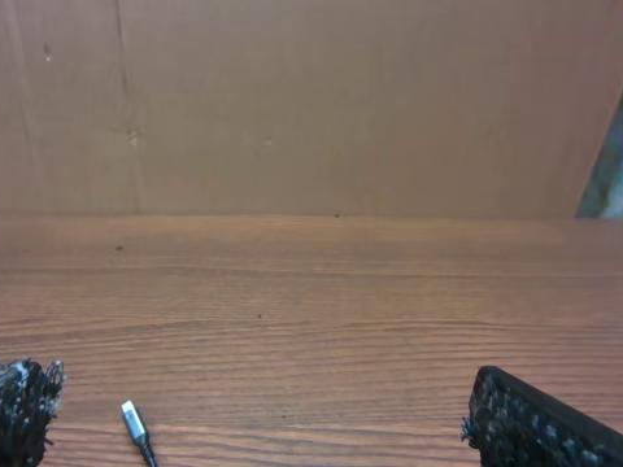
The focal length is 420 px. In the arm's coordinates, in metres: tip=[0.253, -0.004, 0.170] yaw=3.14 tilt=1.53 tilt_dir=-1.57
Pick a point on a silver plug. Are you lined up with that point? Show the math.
Silver plug: at (131, 418)
Going straight down, the gripper lands: below the picture
Error right in the picture ≈ -0.095 m
Error up in the picture ≈ 0.138 m
Picture right, in the arm's axes = (cos(yaw), sin(yaw)) = (cos(3.14), sin(3.14)) = (-1.000, 0.002)
Picture up, in the arm's axes = (-sin(yaw), cos(yaw)) = (-0.002, -1.000)
Move = error right * picture right + error up * picture up = -0.095 * (-1.000, 0.002) + 0.138 * (-0.002, -1.000) = (0.095, -0.138) m
New position = tip + move = (0.253, -0.004) + (0.095, -0.138) = (0.348, -0.142) m
Length of the move = sqrt(0.095^2 + (-0.138)^2) = 0.168 m
Lined up (within 0.02 m)? 0.168 >= 0.02, so no
